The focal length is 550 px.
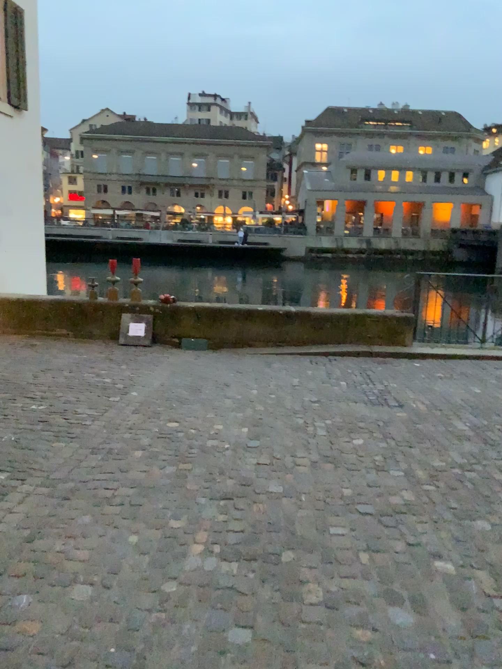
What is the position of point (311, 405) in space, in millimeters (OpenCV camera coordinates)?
(539, 687, 4875)

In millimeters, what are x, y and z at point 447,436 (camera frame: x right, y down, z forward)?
(1476, 819, 4141)

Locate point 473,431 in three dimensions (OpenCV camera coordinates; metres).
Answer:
(1.73, 0.81, 4.28)

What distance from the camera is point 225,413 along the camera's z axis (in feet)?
15.2

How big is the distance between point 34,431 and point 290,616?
8.76 ft

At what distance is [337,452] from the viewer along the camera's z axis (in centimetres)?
377

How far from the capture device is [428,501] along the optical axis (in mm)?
3025

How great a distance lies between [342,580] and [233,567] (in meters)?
0.46

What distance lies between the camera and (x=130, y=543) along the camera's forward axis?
252cm

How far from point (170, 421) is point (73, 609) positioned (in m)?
2.37

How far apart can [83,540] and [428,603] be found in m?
1.51

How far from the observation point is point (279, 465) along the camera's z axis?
3.51 m

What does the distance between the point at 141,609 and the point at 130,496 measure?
0.98 meters

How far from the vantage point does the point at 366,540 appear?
2.60 m

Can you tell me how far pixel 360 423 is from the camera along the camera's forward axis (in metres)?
4.41

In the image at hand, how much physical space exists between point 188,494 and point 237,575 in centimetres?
83

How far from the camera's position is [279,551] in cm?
248

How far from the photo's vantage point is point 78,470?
336cm
